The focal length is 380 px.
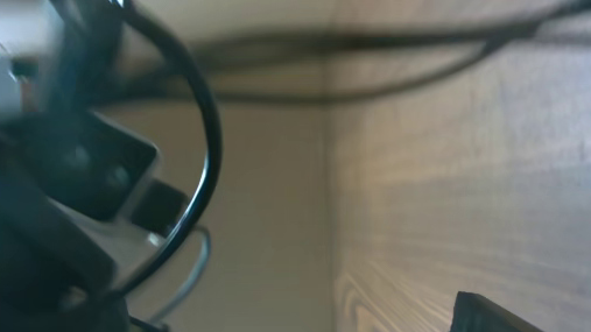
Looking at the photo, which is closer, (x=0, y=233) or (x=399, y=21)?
(x=0, y=233)

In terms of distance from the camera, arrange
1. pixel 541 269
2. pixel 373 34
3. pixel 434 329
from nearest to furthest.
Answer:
pixel 541 269 → pixel 434 329 → pixel 373 34

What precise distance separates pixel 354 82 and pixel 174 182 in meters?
0.49

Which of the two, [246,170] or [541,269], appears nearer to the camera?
[541,269]

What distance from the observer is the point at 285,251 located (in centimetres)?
91.8

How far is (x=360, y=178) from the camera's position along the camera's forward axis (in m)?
0.67

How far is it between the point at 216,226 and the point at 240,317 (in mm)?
224

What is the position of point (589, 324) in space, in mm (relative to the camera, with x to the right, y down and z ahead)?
(172, 93, 217)

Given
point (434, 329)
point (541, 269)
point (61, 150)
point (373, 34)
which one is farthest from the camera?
point (373, 34)

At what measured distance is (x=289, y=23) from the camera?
853 millimetres

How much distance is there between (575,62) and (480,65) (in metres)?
0.09

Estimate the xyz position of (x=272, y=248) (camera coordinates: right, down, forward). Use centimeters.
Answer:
(-5.6, 20.1, 91.5)

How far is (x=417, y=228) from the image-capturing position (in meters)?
0.44

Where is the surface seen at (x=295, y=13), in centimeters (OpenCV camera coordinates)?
(0.0, -32.6, 80.9)

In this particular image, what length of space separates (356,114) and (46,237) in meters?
0.61

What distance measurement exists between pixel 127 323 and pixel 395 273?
0.47 m

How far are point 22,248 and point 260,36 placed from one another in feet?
2.87

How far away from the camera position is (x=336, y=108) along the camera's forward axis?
82.9cm

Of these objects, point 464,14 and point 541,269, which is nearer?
point 541,269

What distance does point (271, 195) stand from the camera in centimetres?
92.7

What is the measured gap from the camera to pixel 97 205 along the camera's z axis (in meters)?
0.16

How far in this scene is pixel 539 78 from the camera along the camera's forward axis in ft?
0.82

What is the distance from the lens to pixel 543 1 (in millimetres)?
244
